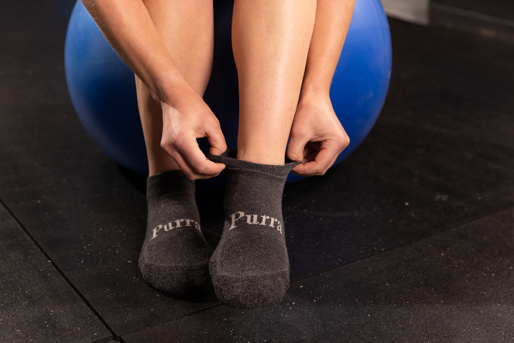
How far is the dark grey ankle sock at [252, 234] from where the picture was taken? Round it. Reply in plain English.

About 0.89 m from the camera.

